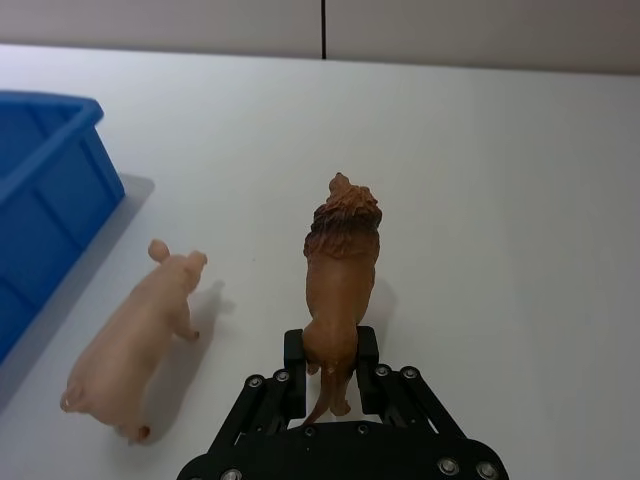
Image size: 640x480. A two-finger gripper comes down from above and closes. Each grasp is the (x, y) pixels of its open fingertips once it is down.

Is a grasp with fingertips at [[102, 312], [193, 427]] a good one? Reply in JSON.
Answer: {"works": true}

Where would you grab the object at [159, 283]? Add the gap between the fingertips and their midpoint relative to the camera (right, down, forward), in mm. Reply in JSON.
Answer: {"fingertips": [[105, 316], [214, 367]], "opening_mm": 67, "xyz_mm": [-79, 49, 193]}

